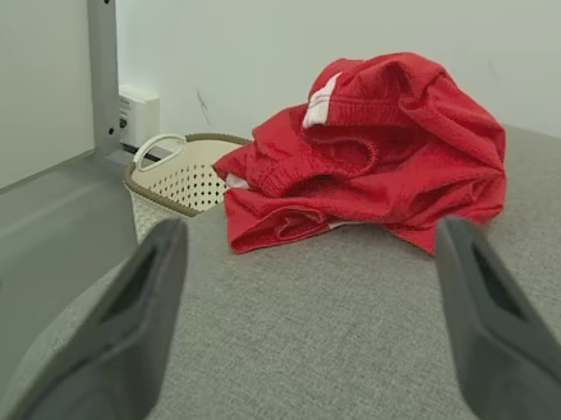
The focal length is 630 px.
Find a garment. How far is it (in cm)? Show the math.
Location: (372, 150)
Edges: (228, 153), (505, 153)
Span in the image = 505 - 228 = 277 px
True span: about 17.7 cm
Depth = focal length * true span / span in the image = 630 * 17.7 / 277 = 40.3 cm
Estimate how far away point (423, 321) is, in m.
0.311
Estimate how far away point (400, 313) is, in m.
0.317
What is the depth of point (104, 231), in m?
0.996
